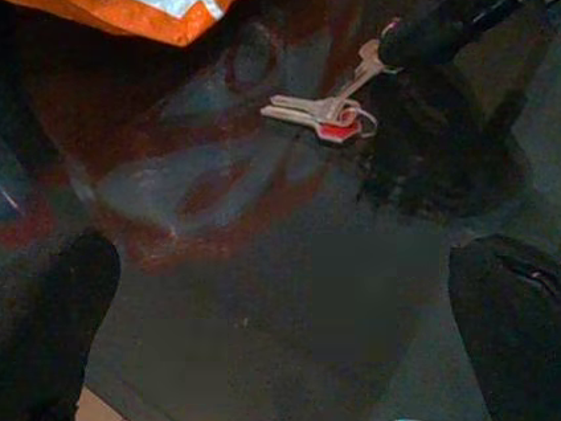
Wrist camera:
1. Checking: how far is the spot at pixel (72,159) from my camera right now?
a: 26.7 inches
b: 17.1 inches
c: 10.9 inches
d: 41.8 inches
c: 10.9 inches
2. What distance separates the spot at pixel (516,188) from the camera?
a: 10.0 inches
b: 7.0 inches
a: 10.0 inches
3. camera to the spot at pixel (204,90) distance pls
a: 7.2 inches
b: 11.6 inches
c: 18.8 inches
d: 30.3 inches
b: 11.6 inches
4. the spot at pixel (498,330) further than 1.7 inches from cam
a: Yes
b: No
a: Yes
5. Work out how far the spot at pixel (502,229) is from the camera's viewpoint.
a: 9.6 inches
b: 19.3 inches
a: 9.6 inches
6. Checking: how far is the spot at pixel (294,335) from my camera right now?
a: 8.8 inches
b: 19.1 inches
a: 8.8 inches
